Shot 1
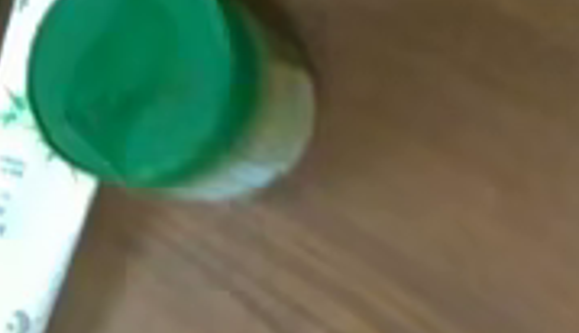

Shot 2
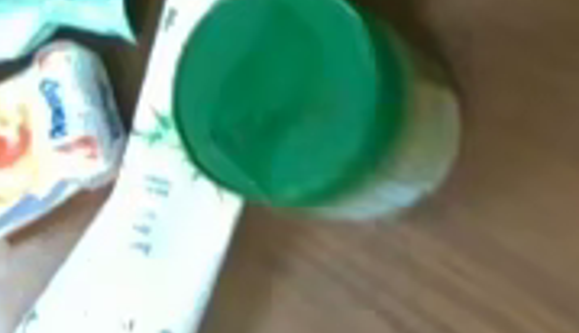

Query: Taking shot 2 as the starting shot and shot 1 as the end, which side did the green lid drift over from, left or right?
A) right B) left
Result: A
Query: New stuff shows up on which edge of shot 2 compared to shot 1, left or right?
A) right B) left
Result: B
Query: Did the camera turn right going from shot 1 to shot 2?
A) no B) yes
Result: A
